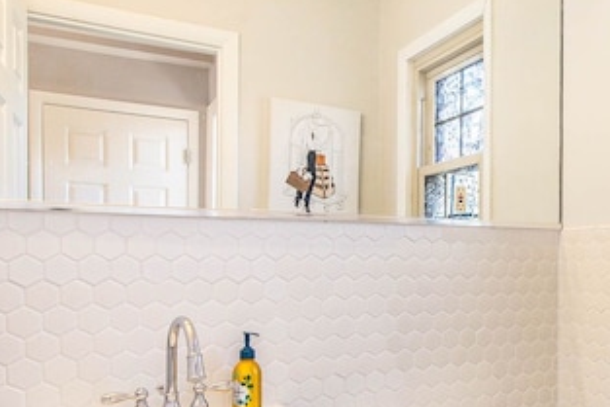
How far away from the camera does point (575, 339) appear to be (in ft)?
5.46

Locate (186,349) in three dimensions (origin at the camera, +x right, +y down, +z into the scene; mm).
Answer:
(-250, 321, 1386)

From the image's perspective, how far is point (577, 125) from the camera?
1.72 meters

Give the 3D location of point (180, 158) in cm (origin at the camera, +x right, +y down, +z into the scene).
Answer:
(-27, -9, 151)

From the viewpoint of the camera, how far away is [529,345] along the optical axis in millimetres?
1705

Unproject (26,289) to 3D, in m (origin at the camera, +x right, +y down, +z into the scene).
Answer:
(-0.53, 0.17, 1.32)

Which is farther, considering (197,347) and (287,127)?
(287,127)

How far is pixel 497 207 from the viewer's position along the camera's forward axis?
176 cm

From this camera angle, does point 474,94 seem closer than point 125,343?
No

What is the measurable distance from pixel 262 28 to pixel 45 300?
0.84 m

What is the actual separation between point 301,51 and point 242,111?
24 cm

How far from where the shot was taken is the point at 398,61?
181 centimetres

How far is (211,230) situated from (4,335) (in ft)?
1.44

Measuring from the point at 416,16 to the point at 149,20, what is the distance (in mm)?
732

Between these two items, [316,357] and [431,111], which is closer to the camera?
[316,357]

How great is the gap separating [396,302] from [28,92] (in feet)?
3.08

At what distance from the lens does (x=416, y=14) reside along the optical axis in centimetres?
185

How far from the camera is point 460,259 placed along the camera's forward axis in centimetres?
166

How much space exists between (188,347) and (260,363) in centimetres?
19

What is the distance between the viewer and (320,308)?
1513 mm

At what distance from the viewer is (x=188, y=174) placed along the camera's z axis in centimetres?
151
